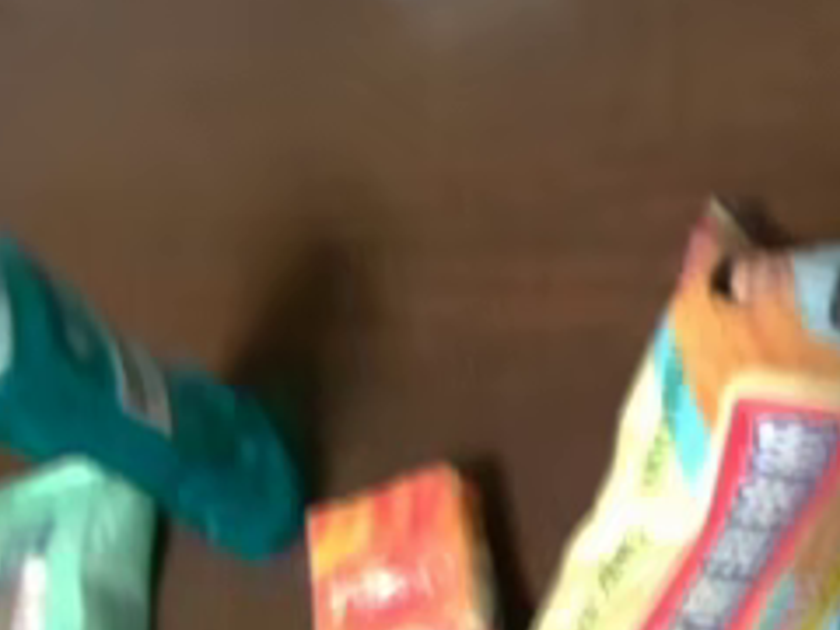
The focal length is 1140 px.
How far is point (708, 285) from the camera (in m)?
0.312
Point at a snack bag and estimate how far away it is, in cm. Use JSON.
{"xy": [404, 575], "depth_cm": 33.1}
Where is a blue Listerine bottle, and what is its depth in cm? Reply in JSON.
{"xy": [61, 393], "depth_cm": 29.5}
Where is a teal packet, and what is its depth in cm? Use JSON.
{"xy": [54, 628], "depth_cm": 36.8}
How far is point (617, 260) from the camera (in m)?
0.383
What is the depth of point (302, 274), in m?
0.434
